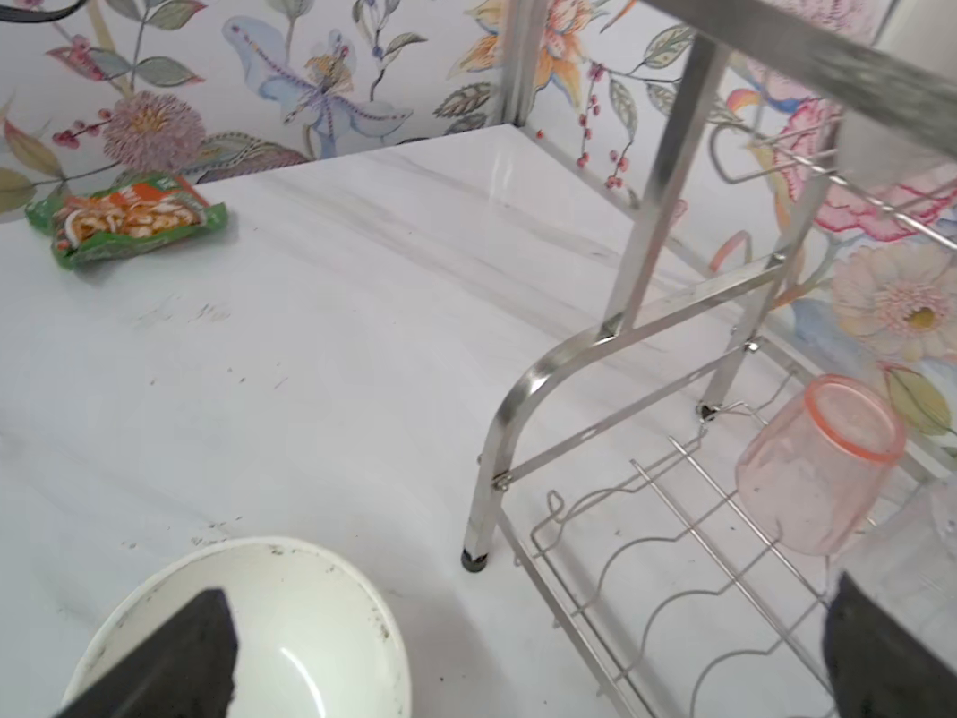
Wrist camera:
Hooking the pink tumbler and towing it leftward across the picture would take it which way, toward the centre or away from the centre?
a) toward the centre b) away from the centre
a) toward the centre
Suppose the photo fades out column by column, beginning on the left. Is the cream bowl at 283,680 gone before the middle of the picture?
a) no b) yes
b) yes
